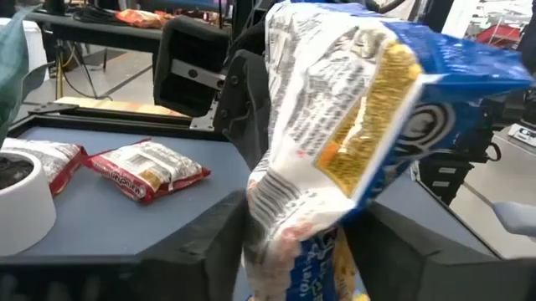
### how far r the fingers from the blue-yellow Maruchan noodle packet at 380,83
(Unit: centimetres) Answer in a sentence.
The fingertips are 5.8 centimetres from the blue-yellow Maruchan noodle packet at 380,83.

### Side of the chicken packet at 152,171 with respect to the end effector: left or right? Tell me briefly.
Should be left.

### How far away from the viewer does the chicken packet at 152,171 sit in centimetres? Tell me briefly.
Somewhere near 36.9 centimetres.

